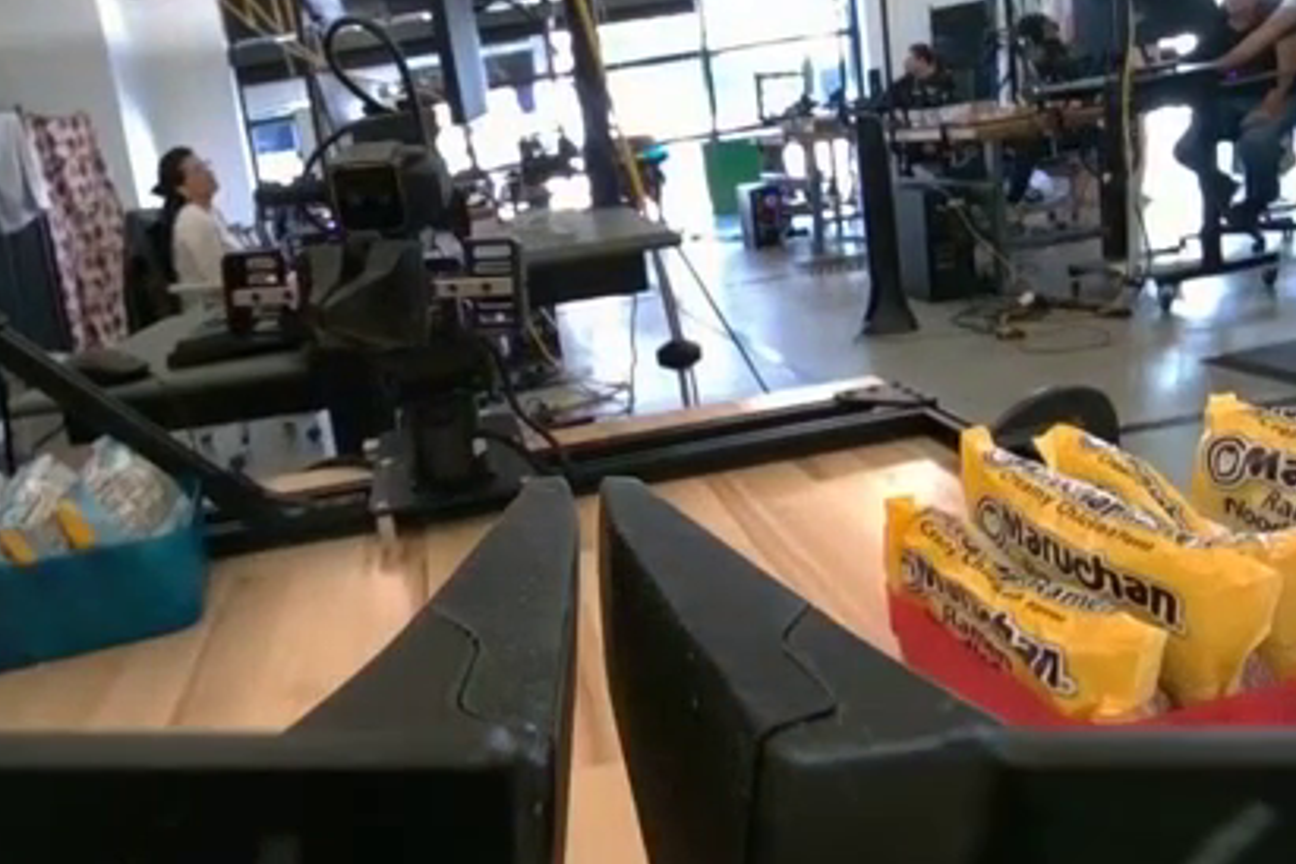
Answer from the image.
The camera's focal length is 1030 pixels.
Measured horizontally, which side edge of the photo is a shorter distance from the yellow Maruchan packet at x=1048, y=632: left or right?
Right.
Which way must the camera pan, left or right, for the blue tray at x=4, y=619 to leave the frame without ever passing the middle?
Right.
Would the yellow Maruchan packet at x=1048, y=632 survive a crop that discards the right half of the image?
No.
